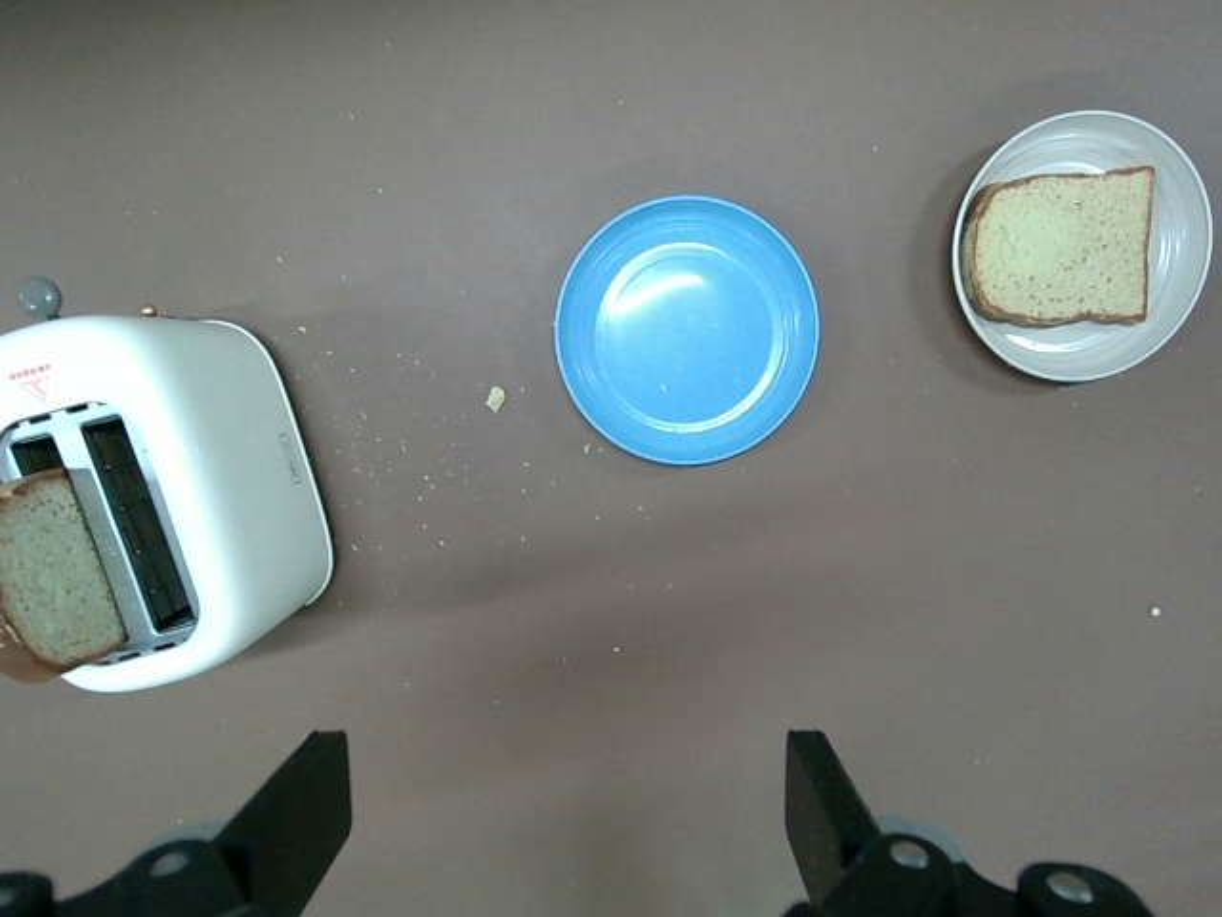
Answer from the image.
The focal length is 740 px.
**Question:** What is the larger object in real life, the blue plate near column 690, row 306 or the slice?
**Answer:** blue plate

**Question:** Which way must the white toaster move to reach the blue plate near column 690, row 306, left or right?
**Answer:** right

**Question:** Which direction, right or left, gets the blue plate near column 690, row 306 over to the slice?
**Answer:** right

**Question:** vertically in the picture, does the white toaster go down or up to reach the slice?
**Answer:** up

